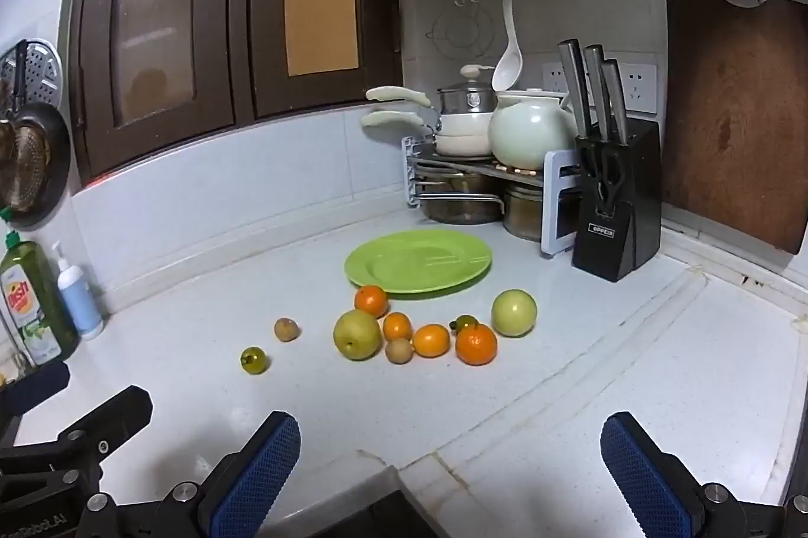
For someone behind the camera facing the same way, is the black knife block located at (618, 235) on their right-hand side?
yes
Suppose a drawer is sized exactly for the black knife block located at (618, 235). Could the green apple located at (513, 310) go in it?
yes
If the image were rotated by four quarter turns, would the black knife block located at (618, 235) sit on the left or right?
right
Scanned at equal distance, which of the black knife block located at (618, 235) or the green apple would fill more pixels of a time-of-flight sensor's image?
the black knife block
